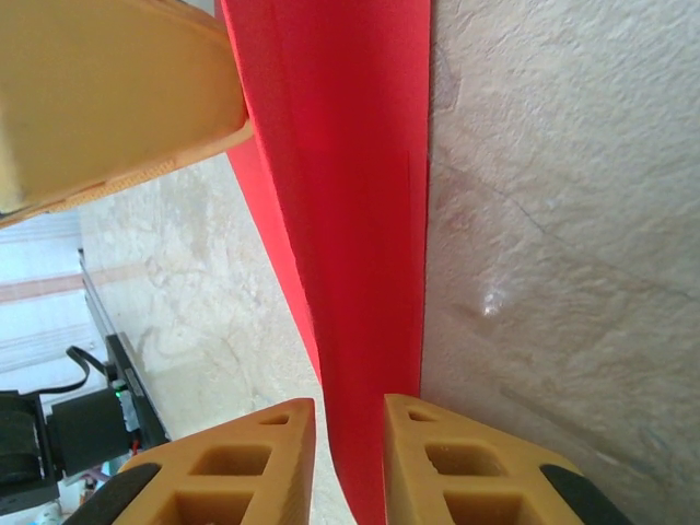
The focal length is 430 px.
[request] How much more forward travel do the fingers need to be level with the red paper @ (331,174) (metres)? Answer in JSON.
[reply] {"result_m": 0.015}
